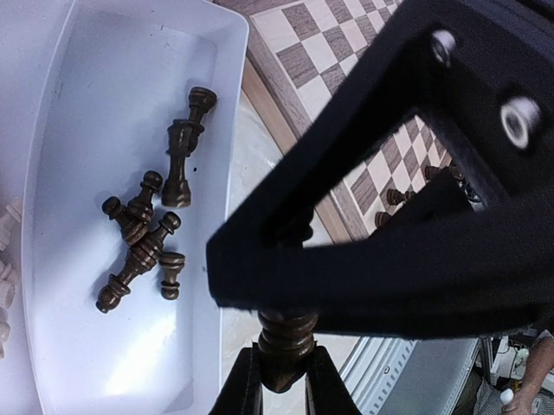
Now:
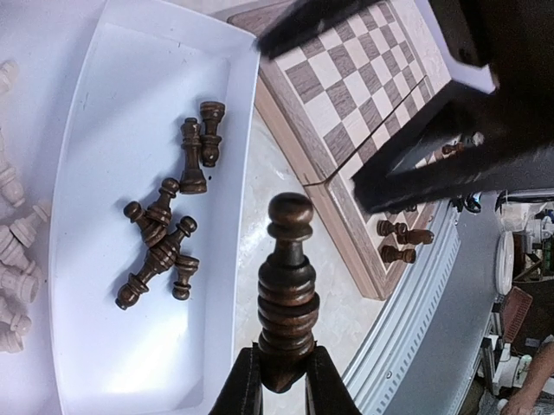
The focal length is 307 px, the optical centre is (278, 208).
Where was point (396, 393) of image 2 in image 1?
[393, 388]
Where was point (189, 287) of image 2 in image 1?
[177, 286]
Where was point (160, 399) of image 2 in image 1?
[148, 403]
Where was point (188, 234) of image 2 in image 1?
[171, 232]
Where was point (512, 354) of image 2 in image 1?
[509, 345]
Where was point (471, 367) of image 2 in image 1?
[469, 358]
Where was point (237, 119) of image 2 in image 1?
[224, 106]
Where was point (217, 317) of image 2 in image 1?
[205, 319]
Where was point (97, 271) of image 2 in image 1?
[76, 273]
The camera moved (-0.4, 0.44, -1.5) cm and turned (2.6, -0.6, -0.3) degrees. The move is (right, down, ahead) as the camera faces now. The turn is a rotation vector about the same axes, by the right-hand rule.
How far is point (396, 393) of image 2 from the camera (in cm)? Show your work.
Same point in image 1: (393, 388)
Lens distortion: too large to triangulate
Depth ≈ 34.8 cm
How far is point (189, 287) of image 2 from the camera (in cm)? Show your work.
Same point in image 1: (177, 286)
Lens distortion: too large to triangulate
Depth ≈ 18.1 cm
